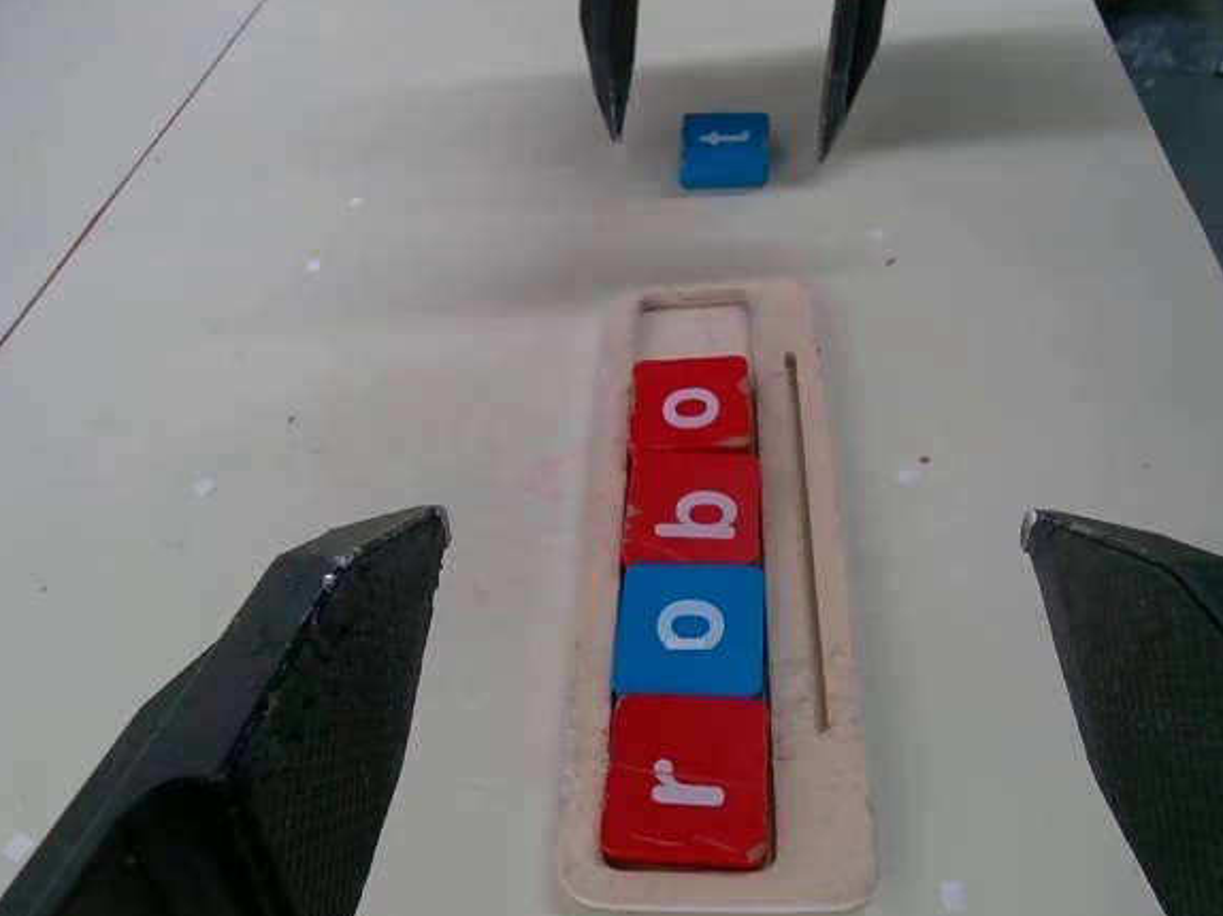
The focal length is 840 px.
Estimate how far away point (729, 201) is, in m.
0.27
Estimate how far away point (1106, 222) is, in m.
0.25
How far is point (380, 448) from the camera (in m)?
0.22
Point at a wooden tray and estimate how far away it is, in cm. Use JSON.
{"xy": [808, 812], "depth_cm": 15.2}
